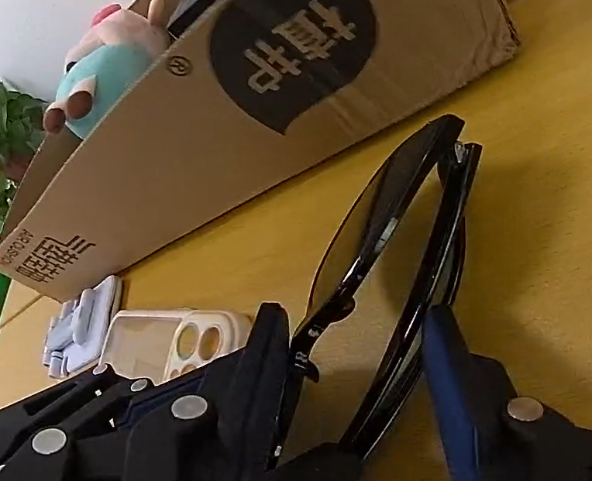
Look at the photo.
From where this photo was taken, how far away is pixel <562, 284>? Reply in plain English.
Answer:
Roughly 116 mm from the viewpoint.
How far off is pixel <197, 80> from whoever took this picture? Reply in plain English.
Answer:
Pixel <197, 80> sits about 177 mm away.
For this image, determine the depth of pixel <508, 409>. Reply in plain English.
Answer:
I'd estimate 74 mm.
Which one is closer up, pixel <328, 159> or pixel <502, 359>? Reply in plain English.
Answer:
That's pixel <502, 359>.
